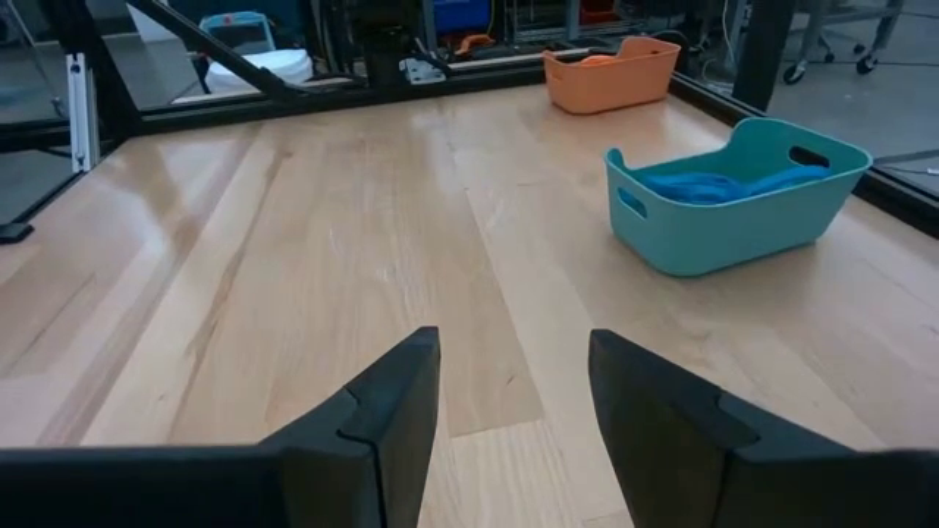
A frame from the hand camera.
sideways move to the corner teal basket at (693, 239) = 12.1 cm to the right.
depth reading for the corner teal basket = 28.6 cm.
